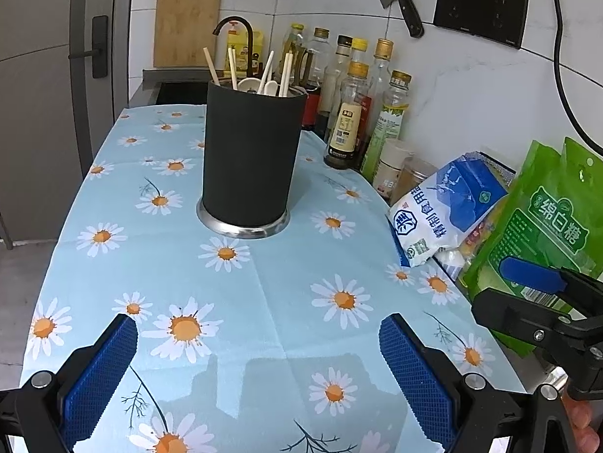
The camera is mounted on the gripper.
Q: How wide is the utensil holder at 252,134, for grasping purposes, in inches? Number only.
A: 3.9
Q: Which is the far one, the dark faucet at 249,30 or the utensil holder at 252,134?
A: dark faucet
